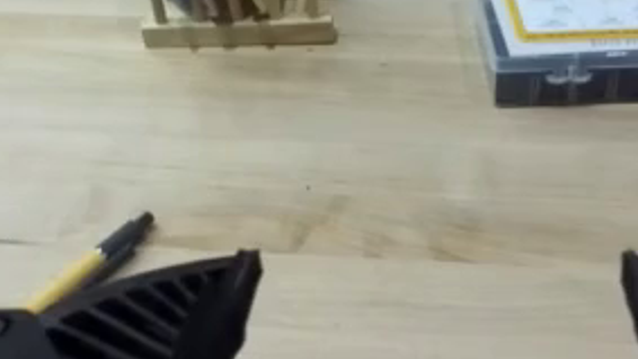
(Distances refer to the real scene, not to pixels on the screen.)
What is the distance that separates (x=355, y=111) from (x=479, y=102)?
0.076 metres

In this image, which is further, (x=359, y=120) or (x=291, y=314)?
(x=359, y=120)

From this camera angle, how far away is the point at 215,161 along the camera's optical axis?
476 mm

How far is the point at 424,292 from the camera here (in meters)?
0.384

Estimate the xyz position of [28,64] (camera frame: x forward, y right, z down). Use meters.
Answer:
(0.572, -0.187, -0.075)

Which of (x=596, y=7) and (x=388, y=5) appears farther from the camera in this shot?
(x=388, y=5)

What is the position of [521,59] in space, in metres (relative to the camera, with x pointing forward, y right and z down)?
(0.471, 0.118, -0.070)

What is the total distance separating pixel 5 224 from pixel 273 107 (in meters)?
0.162

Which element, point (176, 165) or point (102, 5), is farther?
point (102, 5)

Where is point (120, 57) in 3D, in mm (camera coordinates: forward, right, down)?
(572, -129, -81)

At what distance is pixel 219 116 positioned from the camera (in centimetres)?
50.9

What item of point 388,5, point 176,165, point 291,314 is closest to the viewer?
point 291,314

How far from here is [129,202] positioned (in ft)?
1.487

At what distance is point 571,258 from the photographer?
392mm

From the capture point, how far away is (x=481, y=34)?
53.2 centimetres

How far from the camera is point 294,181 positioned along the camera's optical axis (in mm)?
456

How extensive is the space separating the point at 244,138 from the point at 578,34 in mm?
208

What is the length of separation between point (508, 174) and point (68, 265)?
0.752 feet

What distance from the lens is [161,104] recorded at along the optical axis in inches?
20.58

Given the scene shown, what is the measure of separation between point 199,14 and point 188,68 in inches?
1.48

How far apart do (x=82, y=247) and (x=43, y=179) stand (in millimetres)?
65

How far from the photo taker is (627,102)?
1.596ft

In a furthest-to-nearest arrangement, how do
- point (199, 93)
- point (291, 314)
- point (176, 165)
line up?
point (199, 93) → point (176, 165) → point (291, 314)
